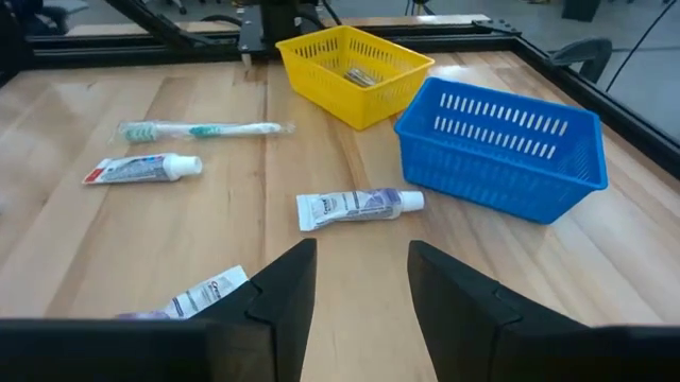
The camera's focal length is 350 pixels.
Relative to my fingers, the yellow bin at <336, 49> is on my left.
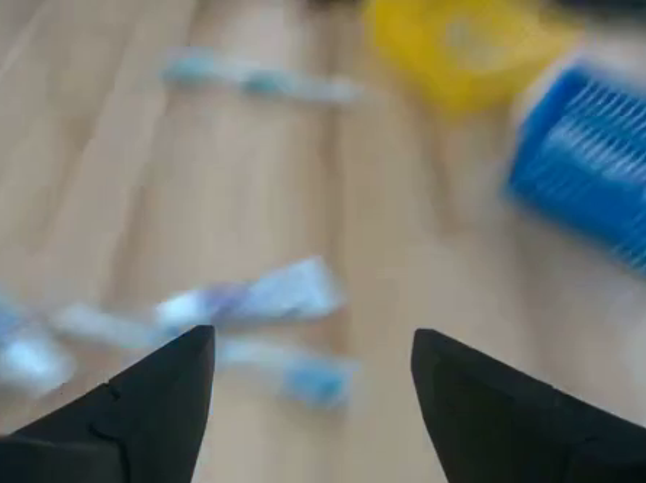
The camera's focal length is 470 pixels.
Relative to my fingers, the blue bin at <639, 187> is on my right.
